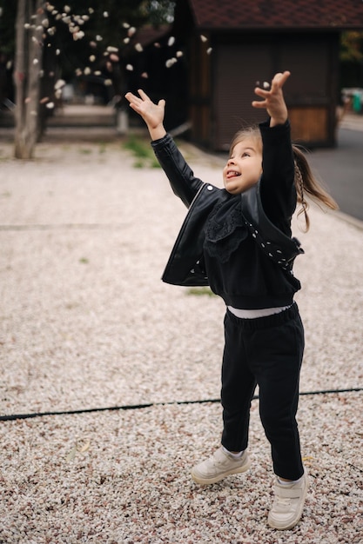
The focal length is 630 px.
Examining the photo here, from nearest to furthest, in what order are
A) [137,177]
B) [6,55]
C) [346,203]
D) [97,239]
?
[97,239]
[346,203]
[137,177]
[6,55]

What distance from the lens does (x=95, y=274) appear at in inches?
228

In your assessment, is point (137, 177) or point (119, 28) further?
point (119, 28)

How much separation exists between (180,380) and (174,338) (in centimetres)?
69

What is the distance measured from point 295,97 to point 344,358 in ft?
44.1

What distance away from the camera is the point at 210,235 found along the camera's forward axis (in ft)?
6.91

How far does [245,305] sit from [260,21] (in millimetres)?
14108

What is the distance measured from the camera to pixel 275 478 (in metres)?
2.38

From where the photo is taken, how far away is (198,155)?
50.9 ft

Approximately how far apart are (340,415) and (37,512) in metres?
1.53

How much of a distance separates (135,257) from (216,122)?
1047 cm

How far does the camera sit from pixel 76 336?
427 cm

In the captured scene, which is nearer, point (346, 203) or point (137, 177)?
point (346, 203)

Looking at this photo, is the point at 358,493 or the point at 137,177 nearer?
the point at 358,493

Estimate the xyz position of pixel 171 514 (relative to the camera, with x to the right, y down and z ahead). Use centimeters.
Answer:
(-4, 90, 235)

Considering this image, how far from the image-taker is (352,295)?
16.8 ft

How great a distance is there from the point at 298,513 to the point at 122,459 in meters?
0.84

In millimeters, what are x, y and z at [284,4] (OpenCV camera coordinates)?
(2494, -6500, 15359)

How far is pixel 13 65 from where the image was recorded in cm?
1933

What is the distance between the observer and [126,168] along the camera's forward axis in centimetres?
1338

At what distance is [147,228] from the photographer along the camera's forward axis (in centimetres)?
764

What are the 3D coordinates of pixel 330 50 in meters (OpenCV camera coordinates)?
(3.75, -5.59, 15.95)

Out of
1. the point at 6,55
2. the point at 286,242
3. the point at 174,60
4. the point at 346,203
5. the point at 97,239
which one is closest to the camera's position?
the point at 286,242
